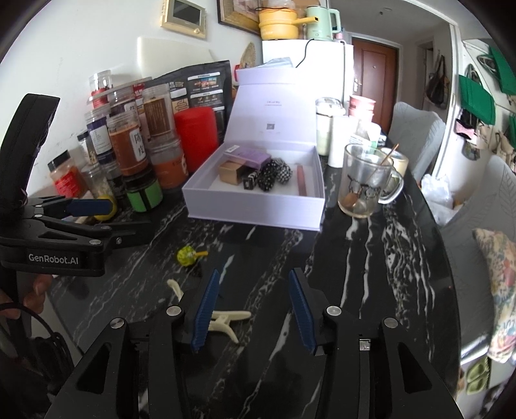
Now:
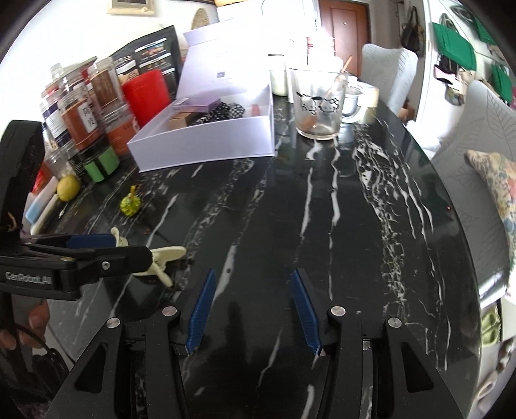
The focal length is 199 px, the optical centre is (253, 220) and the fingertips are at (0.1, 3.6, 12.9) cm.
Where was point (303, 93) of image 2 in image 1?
[353, 178]
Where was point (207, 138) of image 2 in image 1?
[265, 206]
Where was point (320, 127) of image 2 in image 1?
[358, 205]
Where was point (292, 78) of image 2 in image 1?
[344, 159]
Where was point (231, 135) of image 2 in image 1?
[287, 209]
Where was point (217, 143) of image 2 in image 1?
[273, 212]
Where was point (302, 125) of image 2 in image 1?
[344, 201]
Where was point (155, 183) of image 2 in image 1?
[208, 236]
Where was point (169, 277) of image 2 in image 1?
[235, 334]
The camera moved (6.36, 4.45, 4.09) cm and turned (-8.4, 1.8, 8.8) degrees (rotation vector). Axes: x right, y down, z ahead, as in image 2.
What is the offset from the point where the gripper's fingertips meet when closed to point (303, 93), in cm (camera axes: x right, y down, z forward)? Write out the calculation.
Match in image 1: (353, 178)
Lens distortion: too large to triangulate
Depth by eye ≈ 22.1 cm
Right of the camera ≈ 6.6 cm
Down from the camera ≈ -16.9 cm
From the fingertips = (right, down, depth) - fingertips = (6.6, -16.9, 22.1) - (0.1, 3.6, 12.9) = (6.5, -20.5, 9.2) cm
Between the fingers? no
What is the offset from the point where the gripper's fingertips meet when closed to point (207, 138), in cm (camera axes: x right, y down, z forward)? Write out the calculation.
Match in image 1: (265, 206)
Lens distortion: too large to triangulate
Depth by eye ≈ 24.3 cm
Right of the camera ≈ -6.2 cm
Down from the camera ≈ -10.9 cm
From the fingertips = (right, down, depth) - fingertips = (-6.2, -10.9, 24.3) - (0.1, 3.6, 12.9) = (-6.3, -14.5, 11.4) cm
Between the fingers? no
